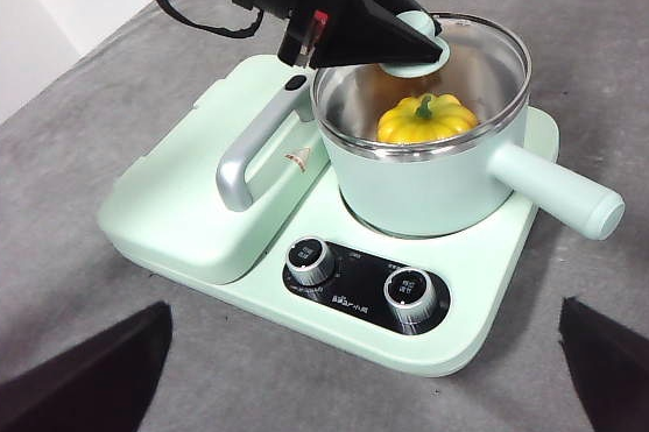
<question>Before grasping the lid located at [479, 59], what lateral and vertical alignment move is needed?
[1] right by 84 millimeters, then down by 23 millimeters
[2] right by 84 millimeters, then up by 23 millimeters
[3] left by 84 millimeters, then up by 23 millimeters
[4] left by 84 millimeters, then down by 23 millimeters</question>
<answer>[2] right by 84 millimeters, then up by 23 millimeters</answer>
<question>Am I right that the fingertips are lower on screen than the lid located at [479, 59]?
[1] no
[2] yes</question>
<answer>[2] yes</answer>
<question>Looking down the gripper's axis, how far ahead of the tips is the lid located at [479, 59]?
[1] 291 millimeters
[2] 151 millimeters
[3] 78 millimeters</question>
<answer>[1] 291 millimeters</answer>
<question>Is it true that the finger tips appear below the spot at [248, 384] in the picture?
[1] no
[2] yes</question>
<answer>[1] no</answer>
